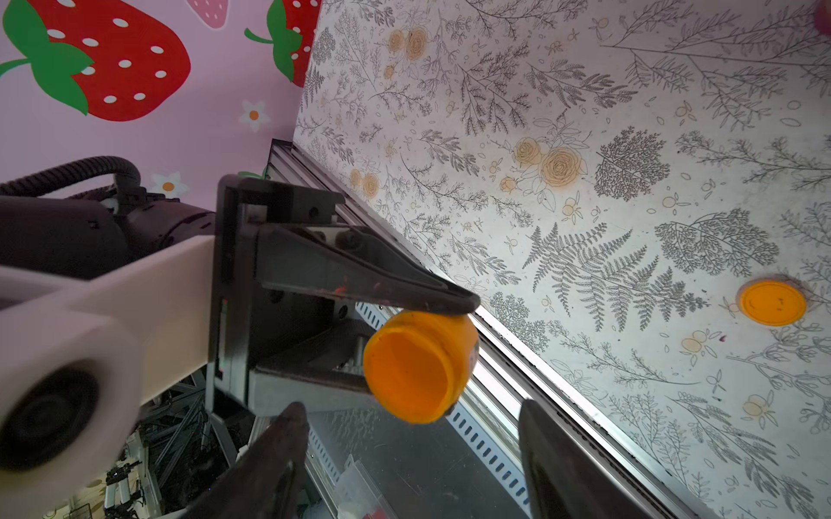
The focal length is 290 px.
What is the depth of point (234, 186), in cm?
11.0
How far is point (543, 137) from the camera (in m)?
0.320
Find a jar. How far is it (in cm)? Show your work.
Location: (418, 366)
Edges: (363, 362), (472, 372)
Apparent size = sqrt((472 - 363)^2 + (372 - 362)^2) = 109 px
Actual size: about 3.5 cm
Depth = focal length * actual size / apparent size = 290 * 3.5 / 109 = 9.3 cm
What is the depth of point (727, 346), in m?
0.248
